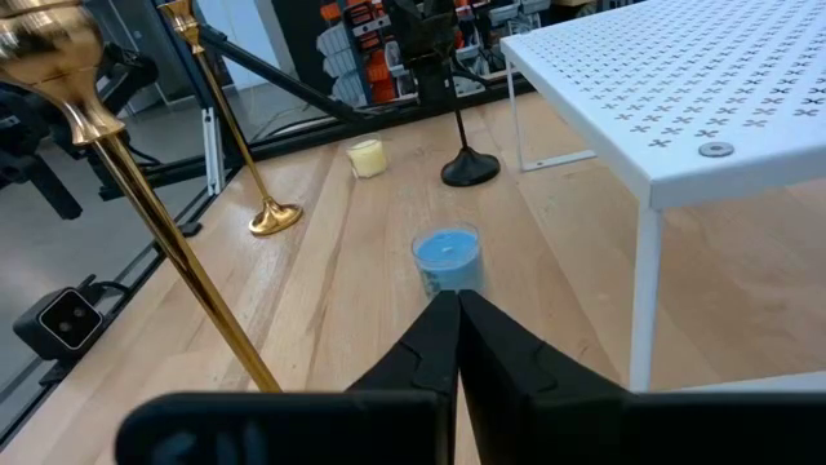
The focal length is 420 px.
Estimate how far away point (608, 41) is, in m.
0.292
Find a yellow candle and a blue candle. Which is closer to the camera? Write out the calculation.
Yellow candle: pixel (365, 154), depth ≈ 54.4 cm
Blue candle: pixel (445, 249), depth ≈ 30.8 cm
Compare the depths: 30.8 < 54.4
Answer: blue candle
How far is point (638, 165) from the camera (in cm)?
14.3
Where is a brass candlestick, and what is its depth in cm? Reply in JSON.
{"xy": [49, 32], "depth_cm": 12.4}
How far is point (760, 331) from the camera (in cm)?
23.0
